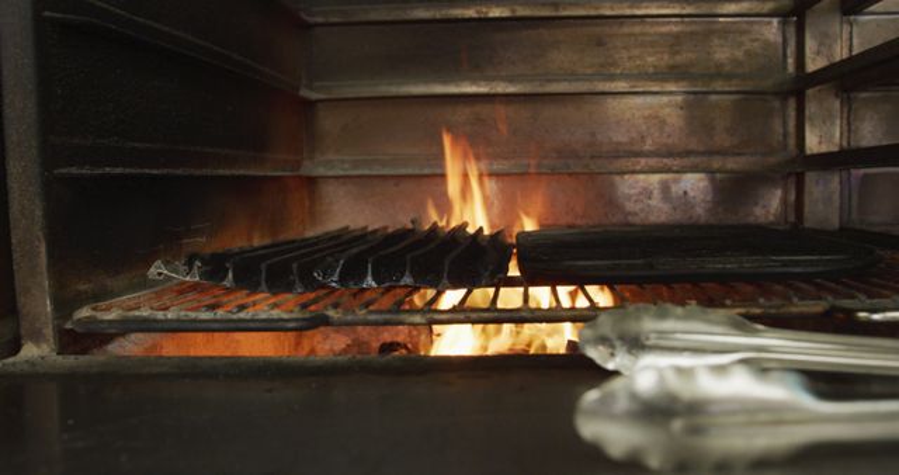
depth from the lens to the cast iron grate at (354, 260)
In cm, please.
73.0
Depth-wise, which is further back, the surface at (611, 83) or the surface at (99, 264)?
surface at (611, 83)
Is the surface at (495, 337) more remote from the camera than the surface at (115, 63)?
yes
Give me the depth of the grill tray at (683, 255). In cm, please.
75.0
